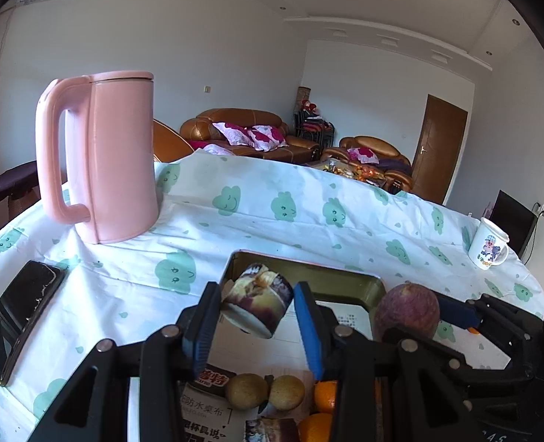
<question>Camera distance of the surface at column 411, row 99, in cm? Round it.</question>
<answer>323 cm</answer>
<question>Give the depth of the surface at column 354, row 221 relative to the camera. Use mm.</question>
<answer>398 mm</answer>
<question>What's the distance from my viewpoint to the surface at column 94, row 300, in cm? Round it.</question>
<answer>15 cm</answer>
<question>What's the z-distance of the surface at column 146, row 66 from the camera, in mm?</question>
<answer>1658 mm</answer>
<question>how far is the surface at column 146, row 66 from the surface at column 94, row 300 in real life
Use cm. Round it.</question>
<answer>250 cm</answer>
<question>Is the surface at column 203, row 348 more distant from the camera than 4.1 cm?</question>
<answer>yes</answer>
